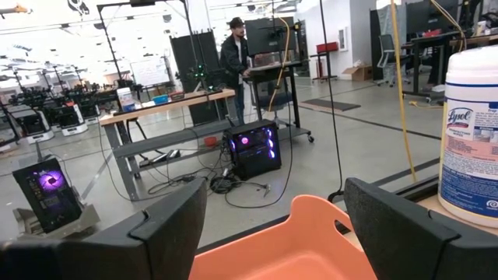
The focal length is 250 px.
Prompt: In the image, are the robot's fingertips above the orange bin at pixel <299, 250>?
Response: yes

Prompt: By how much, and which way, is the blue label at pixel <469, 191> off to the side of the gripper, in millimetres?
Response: right: 228 mm

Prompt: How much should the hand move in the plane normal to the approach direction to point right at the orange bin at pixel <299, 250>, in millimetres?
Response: right: 52 mm; down: 184 mm

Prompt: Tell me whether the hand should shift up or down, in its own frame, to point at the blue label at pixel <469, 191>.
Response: down

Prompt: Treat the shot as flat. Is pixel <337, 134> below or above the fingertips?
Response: above

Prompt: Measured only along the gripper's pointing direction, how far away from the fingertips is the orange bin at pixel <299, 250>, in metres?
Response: ~0.16 m

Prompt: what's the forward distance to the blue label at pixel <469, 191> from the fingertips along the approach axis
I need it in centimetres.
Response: ~14 cm

